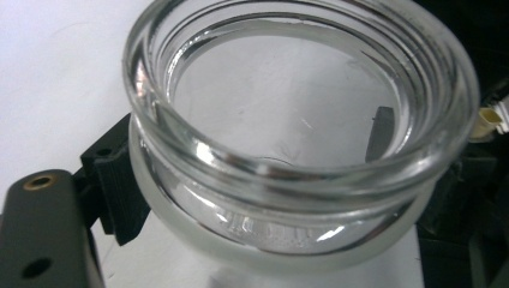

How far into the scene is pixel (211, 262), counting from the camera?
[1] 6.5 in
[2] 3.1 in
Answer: 1
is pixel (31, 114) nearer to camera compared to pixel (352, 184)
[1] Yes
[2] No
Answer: 2
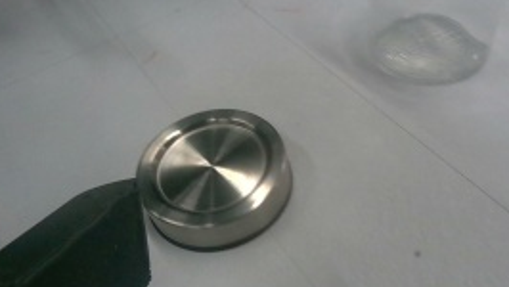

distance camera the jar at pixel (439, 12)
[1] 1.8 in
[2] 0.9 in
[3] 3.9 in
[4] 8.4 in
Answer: 4
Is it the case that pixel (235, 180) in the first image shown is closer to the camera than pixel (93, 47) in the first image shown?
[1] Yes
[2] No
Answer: 1
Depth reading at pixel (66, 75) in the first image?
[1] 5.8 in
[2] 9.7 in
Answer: 2
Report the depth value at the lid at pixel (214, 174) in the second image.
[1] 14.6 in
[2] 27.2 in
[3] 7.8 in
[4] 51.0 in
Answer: 3
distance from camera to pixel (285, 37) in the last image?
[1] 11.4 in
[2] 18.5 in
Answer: 1
